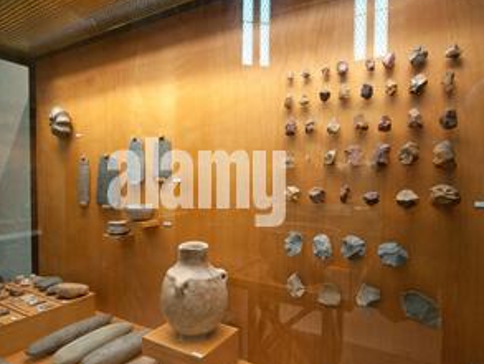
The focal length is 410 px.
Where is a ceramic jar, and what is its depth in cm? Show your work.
Pixel: (194, 292)
Endpoints: (194, 242), (194, 335)
Size in pixels = 335 − 242 = 93 px
True size ≈ 19.3 cm
Distance = focal length × true size ÷ size in pixels = 410 × 19.3 ÷ 93 = 85.1 cm
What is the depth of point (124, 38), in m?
1.074
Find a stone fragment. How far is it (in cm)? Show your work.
Pixel: (65, 335)
Endpoints: (27, 349), (109, 318)
Size in pixels = √((109 − 27)² + (349 − 318)²) = 88 px
True size ≈ 21.0 cm
Distance = focal length × true size ÷ size in pixels = 410 × 21.0 ÷ 88 = 97.8 cm
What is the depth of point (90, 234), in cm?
118.2
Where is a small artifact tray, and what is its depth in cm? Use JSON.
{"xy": [0, 320], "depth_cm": 98.2}
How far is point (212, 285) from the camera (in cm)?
85.4
